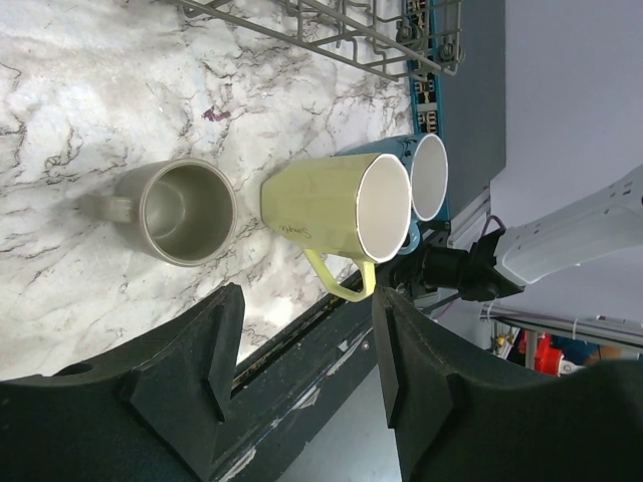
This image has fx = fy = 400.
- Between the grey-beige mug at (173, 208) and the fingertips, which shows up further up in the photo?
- The grey-beige mug at (173, 208) is further up in the photo.
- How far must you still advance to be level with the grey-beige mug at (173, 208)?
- The grey-beige mug at (173, 208) lies ahead of the gripper tips, along the gripper axis, by 11.7 cm.
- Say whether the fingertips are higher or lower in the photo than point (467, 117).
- In the photo, the fingertips appear lower than point (467, 117).
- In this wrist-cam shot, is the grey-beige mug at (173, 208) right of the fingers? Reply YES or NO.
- NO
